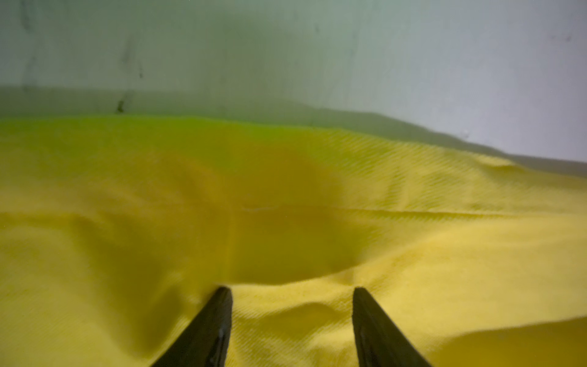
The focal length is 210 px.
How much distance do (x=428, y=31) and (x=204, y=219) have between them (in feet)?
0.363

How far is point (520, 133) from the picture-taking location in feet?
0.302

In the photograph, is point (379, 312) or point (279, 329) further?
point (279, 329)

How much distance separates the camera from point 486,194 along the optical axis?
9.7cm

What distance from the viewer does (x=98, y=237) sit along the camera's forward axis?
0.083 metres

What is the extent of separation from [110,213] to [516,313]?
0.220 m

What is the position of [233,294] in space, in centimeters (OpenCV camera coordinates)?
(-2.8, 5.0, 9.8)

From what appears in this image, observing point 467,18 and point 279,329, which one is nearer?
point 467,18

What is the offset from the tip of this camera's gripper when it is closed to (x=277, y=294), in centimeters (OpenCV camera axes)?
(-0.7, 0.1, 0.7)

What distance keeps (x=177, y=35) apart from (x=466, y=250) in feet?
0.511

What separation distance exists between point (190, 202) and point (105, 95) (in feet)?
0.144

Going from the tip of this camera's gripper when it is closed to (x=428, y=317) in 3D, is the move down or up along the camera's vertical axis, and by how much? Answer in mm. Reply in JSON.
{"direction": "down", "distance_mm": 21}

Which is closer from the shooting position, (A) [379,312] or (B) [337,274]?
(A) [379,312]

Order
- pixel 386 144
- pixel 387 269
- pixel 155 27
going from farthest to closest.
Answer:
pixel 387 269 → pixel 386 144 → pixel 155 27

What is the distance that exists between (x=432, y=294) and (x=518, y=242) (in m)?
0.051

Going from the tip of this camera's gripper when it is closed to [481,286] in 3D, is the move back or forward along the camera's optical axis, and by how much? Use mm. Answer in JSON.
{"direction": "forward", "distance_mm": 21}

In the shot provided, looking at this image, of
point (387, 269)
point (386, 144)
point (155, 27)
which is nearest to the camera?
point (155, 27)

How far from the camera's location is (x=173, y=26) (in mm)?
65

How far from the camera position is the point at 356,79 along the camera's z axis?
7.7cm

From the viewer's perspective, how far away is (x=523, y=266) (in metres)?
0.114

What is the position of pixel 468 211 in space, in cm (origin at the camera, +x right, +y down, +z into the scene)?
(8.5, 1.3, 9.9)

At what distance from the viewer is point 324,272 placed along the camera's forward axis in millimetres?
99

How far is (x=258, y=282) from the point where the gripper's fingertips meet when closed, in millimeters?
17

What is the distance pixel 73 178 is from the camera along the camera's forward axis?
72mm

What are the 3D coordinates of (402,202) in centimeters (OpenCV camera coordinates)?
(5.2, 0.9, 9.7)

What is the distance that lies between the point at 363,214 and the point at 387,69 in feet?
0.190

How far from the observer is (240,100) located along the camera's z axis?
7.5 centimetres
